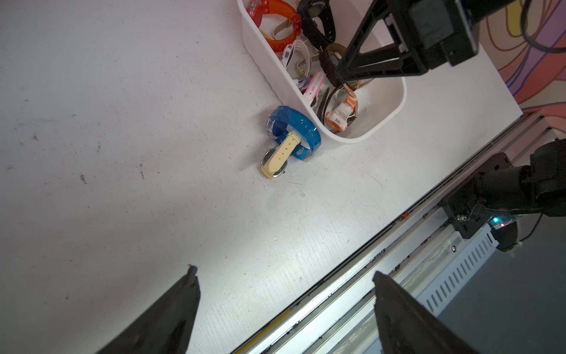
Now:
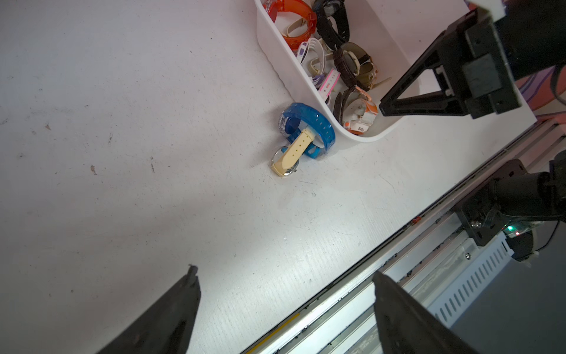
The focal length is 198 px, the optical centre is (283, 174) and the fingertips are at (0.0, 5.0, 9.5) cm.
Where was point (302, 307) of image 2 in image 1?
[294, 304]
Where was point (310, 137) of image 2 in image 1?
[296, 140]
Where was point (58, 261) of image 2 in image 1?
[52, 269]
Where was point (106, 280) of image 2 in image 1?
[100, 285]
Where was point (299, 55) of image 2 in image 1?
[284, 58]
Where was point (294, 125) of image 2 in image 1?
[282, 127]
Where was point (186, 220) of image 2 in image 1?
[177, 225]
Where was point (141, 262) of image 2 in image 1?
[134, 267]
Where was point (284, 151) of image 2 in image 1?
[272, 154]
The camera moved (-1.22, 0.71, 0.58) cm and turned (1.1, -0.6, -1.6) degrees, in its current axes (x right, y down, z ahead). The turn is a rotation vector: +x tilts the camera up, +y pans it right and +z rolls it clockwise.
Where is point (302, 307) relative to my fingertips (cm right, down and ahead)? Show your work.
Match in image 1: (294, 304)
Lens distortion: small
Without the rotation = (294, 304) rotated by (-1.1, 0.6, 1.6) degrees = (292, 310)
Disparity in x = 292 − 302 = -10 px
Pixels from centre = 292 − 283 = 9 px
Depth = (focal length × move right − pixels from centre × move ahead) / disparity = (198 × (-1.22) − 9 × 0.58) / (-10) = (-241.56 − 5.22) / (-10) = -246.78 / (-10) = 24.7 cm
Right of the camera ≈ 2.4 cm
Down from the camera ≈ 15.6 cm
From the fingertips = (right, down, depth) − fingertips = (2.4, 15.6, 24.7) − (0.0, 5.0, 9.5) = (2.4, 10.6, 15.2) cm
Between the fingers? no
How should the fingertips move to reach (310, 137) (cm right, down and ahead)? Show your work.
Match in image 1: (296, 140)
Lens distortion: small
Without the rotation = (296, 140) rotated by (-1.1, 0.6, 1.6) degrees = (299, 144)
Disparity in x = 299 − 310 = -11 px
Pixels from centre = 299 − 283 = 16 px
Depth = (focal length × move right − pixels from centre × move ahead) / disparity = (198 × (-1.22) − 16 × 0.58) / (-11) = (-241.56 − 9.28) / (-11) = -250.84 / (-11) = 22.8 cm
Right of the camera ≈ 3.1 cm
Down from the camera ≈ -4.0 cm
From the fingertips = (right, down, depth) − fingertips = (3.1, -4.0, 22.8) − (0.0, 5.0, 9.5) = (3.1, -9.0, 13.3) cm
Between the fingers? no
